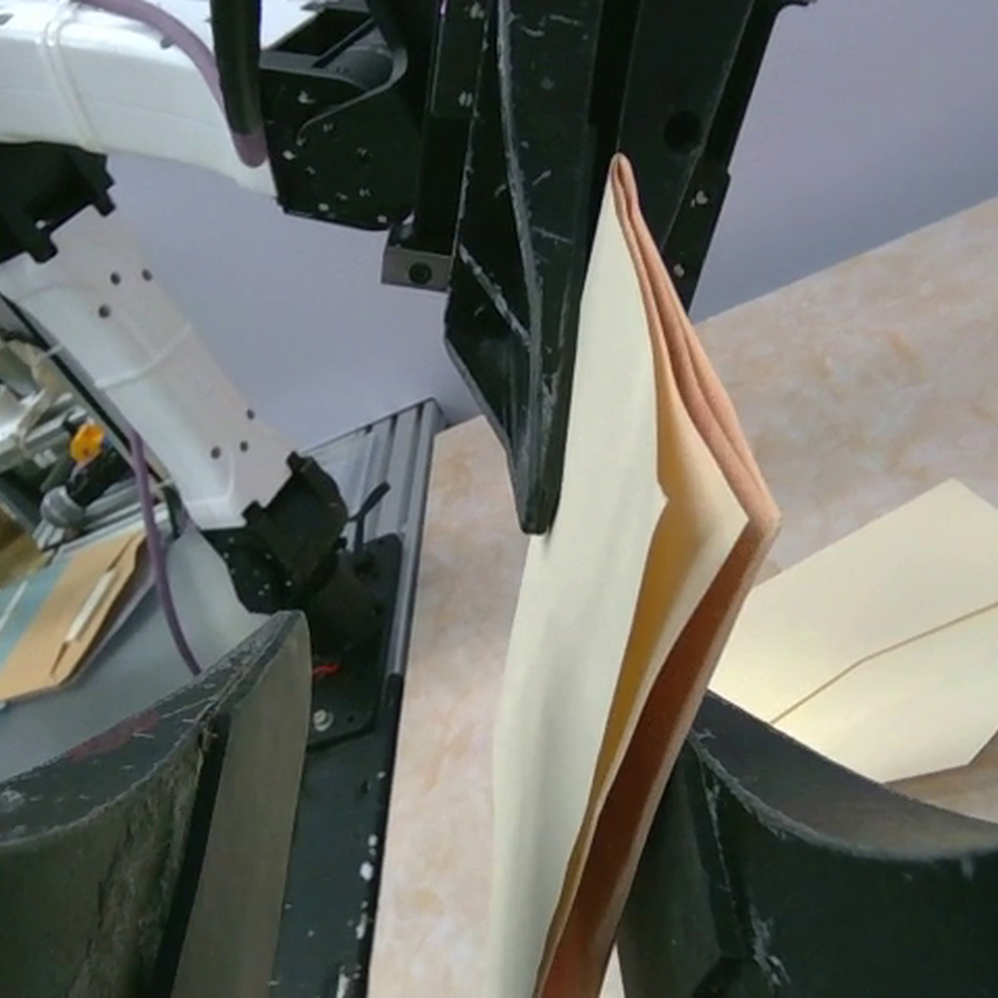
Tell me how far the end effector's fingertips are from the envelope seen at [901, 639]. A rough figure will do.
~0.37 m
